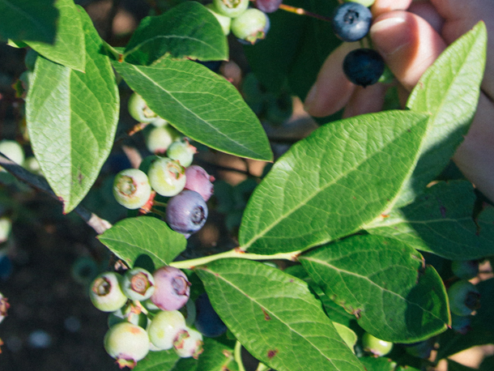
(1) How far do you reckon the green leaf at [74, 118] is from the surface at [308, 185]? Roughly is fine.
Solution: Roughly 7 cm.
(2) what is distance of the green leaf at [74, 118] to the camera
Roughly is fine.
Solution: Roughly 24 cm.
(3) what is distance between the surface at [366, 200] and the unripe green berry at [126, 343]
Roughly is fine.
Solution: Roughly 8 cm.
(4) Camera-to-surface at [435, 191] range? Roughly is fine.
Solution: Roughly 27 cm.
(5) How much distance separates the camera from the purple berry at [186, 212]? Roughly is fine.
Solution: Roughly 27 cm.
(6) Find the real distance, not the image one, between the purple berry at [186, 212] and the surface at [399, 228]. Roughly is fine.
Solution: Roughly 6 cm.
(7) Does the gap between the lens and the unripe green berry at [126, 343] exceed 60 cm? Write 1 for yes and 0 for no.
Solution: 0
